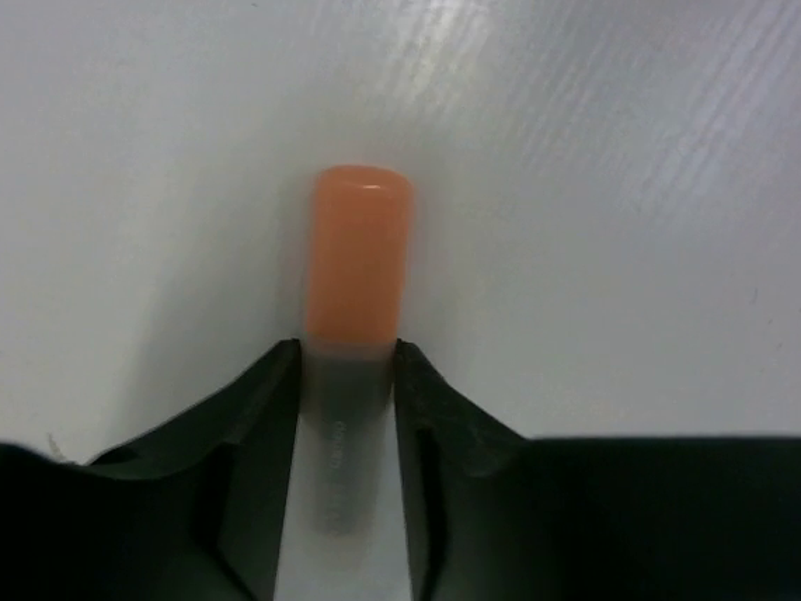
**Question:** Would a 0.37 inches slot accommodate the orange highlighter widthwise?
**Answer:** no

